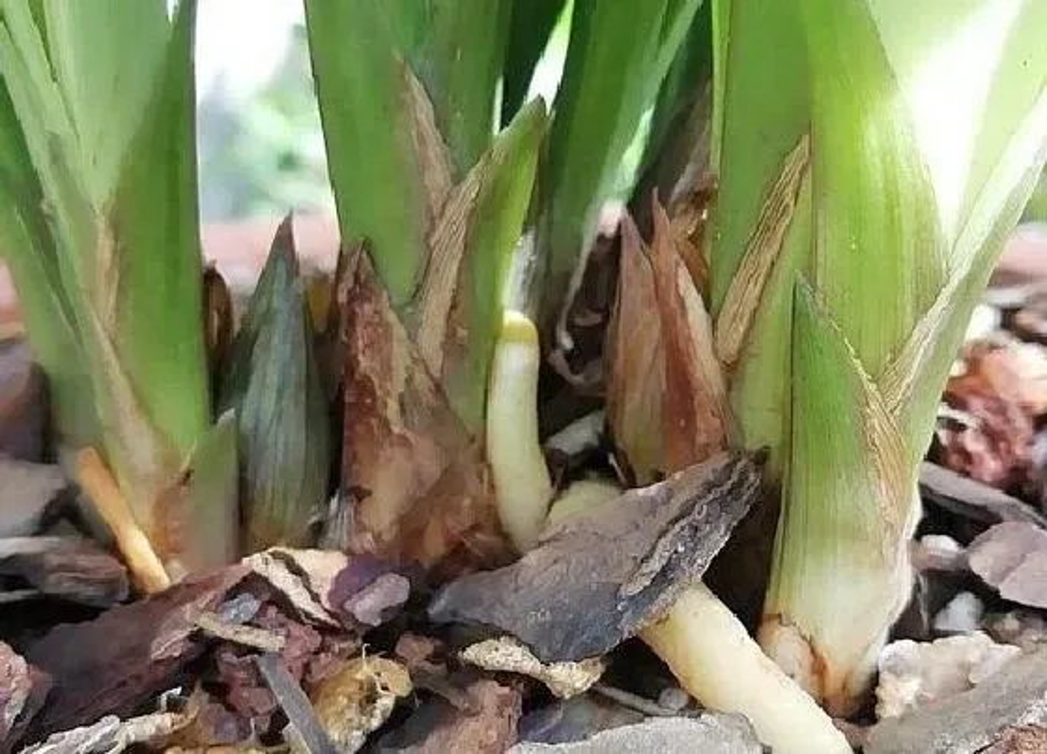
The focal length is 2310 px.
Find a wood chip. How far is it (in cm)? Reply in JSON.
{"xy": [604, 577], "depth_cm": 26.8}
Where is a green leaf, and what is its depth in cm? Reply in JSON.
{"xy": [838, 513], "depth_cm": 26.5}
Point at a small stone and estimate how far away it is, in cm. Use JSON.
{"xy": [935, 670], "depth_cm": 27.8}
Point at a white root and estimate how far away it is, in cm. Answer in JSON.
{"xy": [516, 433], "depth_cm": 29.4}
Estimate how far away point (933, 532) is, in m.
0.311
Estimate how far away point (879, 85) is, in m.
0.242
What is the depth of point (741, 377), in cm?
27.4
